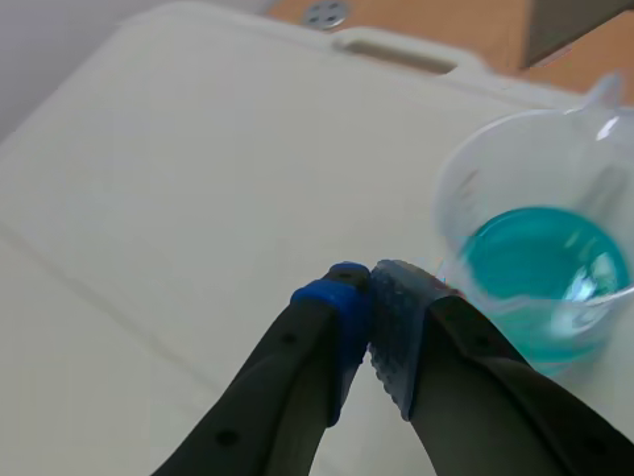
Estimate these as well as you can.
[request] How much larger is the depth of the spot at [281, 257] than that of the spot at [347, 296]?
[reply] 0.221 m.
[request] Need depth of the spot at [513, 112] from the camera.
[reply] 0.347 m.
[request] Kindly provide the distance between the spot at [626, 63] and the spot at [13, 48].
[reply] 0.717 m.
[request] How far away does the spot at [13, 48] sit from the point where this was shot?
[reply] 0.562 m.
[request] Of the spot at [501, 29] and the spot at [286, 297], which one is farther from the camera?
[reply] The spot at [501, 29].
